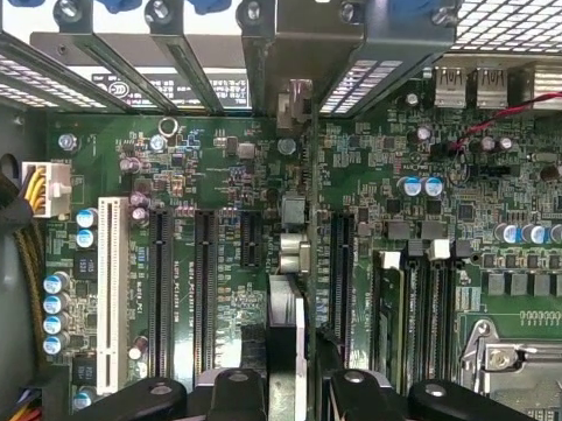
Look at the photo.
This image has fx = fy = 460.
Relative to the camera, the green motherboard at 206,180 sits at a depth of 20.9 centimeters.
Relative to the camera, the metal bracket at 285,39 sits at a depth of 10.2 centimeters.
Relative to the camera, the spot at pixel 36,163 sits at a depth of 18.3 centimeters.
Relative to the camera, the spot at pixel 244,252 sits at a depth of 20.7 centimeters.
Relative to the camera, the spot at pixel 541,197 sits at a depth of 21.4 centimeters.
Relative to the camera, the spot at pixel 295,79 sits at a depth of 13.7 centimeters.
